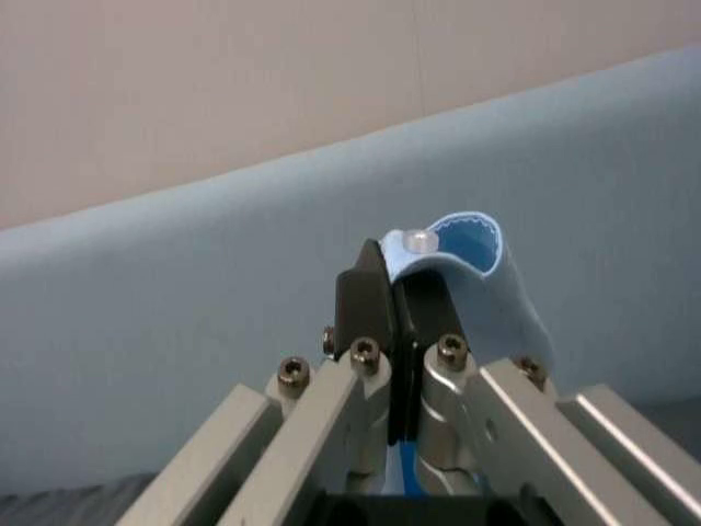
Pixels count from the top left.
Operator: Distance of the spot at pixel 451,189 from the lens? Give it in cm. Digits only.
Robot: 49.2
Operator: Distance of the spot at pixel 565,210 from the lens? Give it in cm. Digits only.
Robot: 48.7
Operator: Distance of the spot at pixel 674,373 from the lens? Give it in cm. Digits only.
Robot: 53.2
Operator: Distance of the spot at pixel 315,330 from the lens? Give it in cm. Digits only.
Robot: 55.6
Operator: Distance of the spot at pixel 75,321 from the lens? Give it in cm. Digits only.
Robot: 58.1
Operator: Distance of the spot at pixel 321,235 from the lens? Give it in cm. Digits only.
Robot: 52.0
